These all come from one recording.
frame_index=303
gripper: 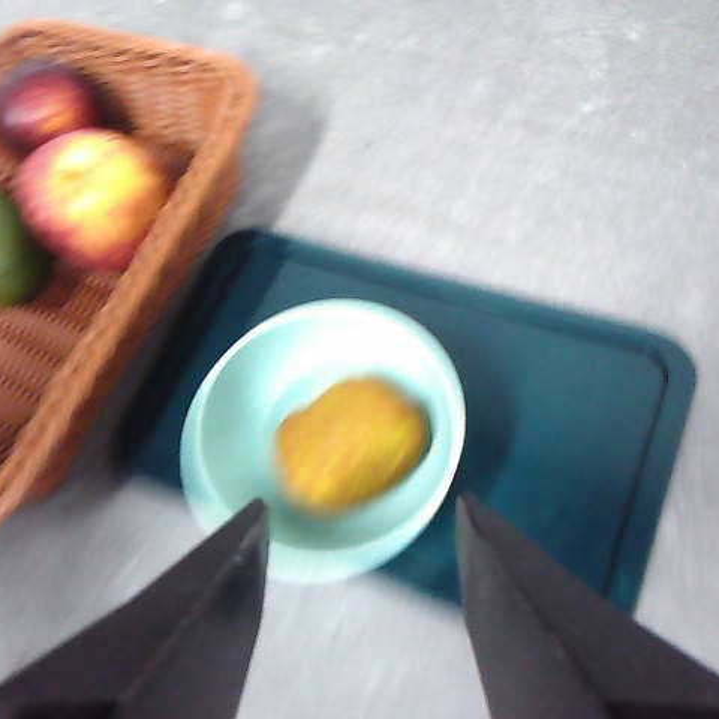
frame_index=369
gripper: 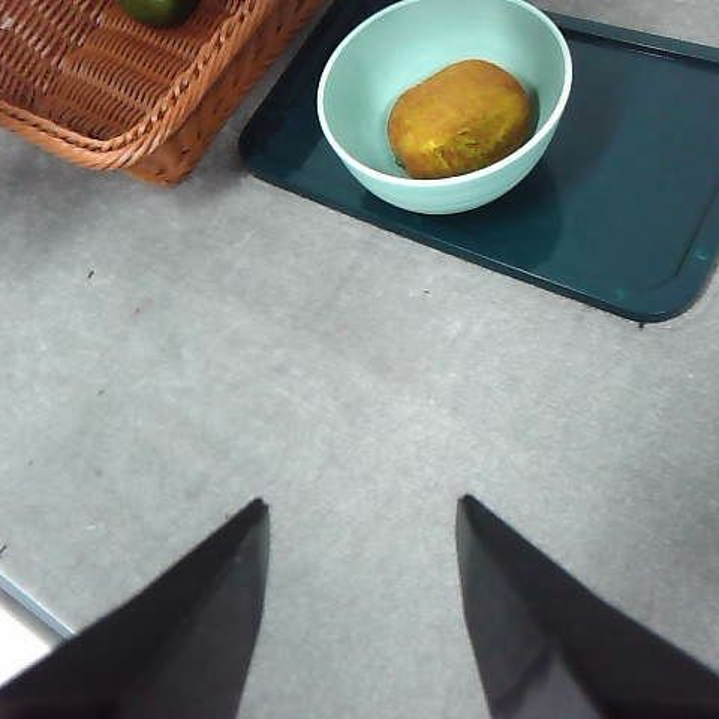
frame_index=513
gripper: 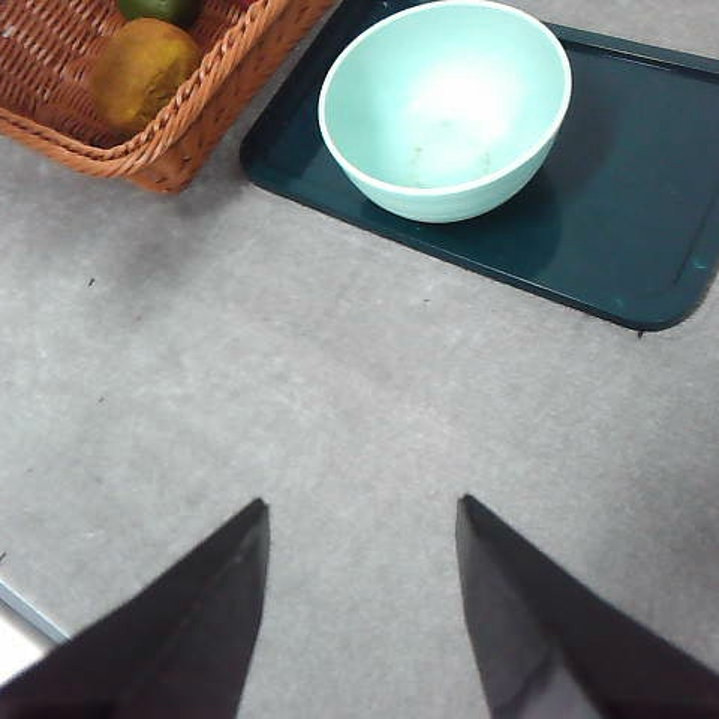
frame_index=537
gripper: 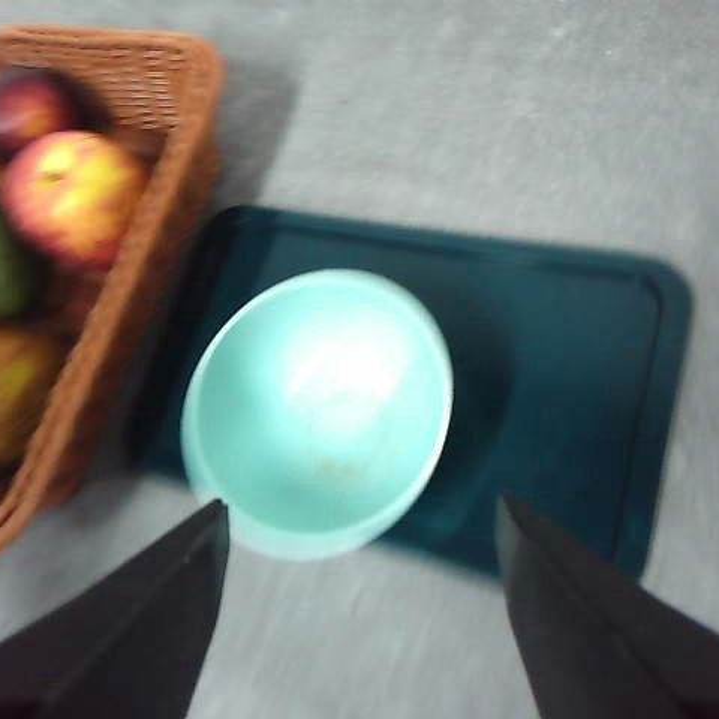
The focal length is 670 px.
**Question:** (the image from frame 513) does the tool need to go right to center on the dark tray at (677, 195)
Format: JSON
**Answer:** {"result": true}

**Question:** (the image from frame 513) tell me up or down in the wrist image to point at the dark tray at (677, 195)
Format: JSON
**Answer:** {"result": "up"}

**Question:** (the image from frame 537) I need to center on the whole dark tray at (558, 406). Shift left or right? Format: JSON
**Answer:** {"result": "right"}

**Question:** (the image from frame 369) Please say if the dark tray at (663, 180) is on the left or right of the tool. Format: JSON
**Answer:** {"result": "right"}

